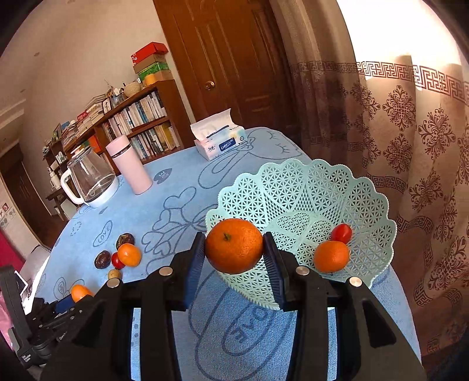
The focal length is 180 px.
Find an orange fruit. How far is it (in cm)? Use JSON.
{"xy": [233, 242], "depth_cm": 10.3}
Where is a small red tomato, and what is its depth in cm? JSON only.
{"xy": [341, 233], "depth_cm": 17.2}
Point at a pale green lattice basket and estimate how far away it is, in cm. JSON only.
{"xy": [293, 200], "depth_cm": 25.6}
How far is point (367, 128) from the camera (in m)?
0.51
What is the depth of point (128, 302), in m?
0.06
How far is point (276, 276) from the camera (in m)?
0.08
